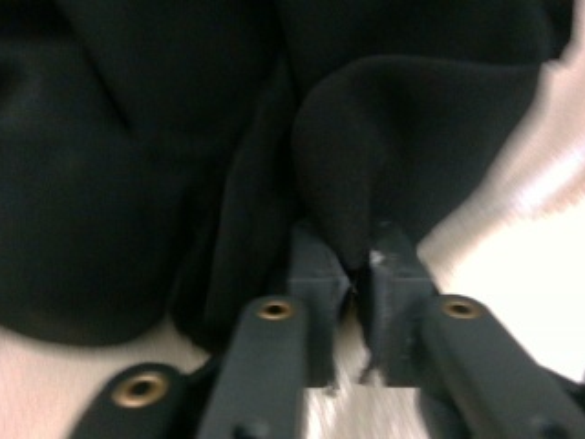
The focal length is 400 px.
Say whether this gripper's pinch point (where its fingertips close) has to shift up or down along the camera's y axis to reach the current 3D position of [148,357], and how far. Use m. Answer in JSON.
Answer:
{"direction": "down", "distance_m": 0.026}

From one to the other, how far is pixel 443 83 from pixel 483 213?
38 mm

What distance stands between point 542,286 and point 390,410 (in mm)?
60

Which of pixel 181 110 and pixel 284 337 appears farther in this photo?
pixel 181 110

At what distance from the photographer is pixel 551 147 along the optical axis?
0.392ft

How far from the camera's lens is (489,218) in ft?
0.340

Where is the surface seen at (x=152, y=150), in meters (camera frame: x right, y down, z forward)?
(-0.032, -0.016, 0.093)

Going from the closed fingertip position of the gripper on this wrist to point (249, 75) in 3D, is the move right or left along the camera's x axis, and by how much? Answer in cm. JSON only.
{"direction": "left", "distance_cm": 2.5}

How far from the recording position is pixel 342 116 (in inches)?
3.36

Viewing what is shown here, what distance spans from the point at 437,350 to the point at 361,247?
33 mm

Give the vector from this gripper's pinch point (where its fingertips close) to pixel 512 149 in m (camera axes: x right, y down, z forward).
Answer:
(0.053, -0.029, 0.005)

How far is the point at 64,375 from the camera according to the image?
103 mm

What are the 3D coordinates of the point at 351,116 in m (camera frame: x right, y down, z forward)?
(0.013, -0.022, 0.086)

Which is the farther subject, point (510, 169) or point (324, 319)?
point (510, 169)

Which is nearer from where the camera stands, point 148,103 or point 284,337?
point 284,337

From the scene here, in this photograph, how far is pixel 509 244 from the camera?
4.47 inches

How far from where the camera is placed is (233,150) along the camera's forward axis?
0.098m

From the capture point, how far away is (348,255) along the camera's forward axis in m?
0.089

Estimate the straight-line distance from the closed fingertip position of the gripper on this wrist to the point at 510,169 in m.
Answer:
0.054

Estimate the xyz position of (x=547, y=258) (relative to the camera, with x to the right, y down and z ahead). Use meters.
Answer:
(0.076, 0.012, 0.114)

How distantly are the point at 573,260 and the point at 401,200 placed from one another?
58mm

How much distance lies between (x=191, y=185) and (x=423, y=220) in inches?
2.38

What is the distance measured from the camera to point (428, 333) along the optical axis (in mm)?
64

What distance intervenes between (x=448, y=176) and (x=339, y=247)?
38mm

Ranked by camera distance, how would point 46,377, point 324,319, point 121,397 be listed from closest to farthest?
point 121,397
point 324,319
point 46,377

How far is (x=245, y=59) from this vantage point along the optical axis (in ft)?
0.306

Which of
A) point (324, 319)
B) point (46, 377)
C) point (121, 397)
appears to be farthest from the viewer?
point (46, 377)
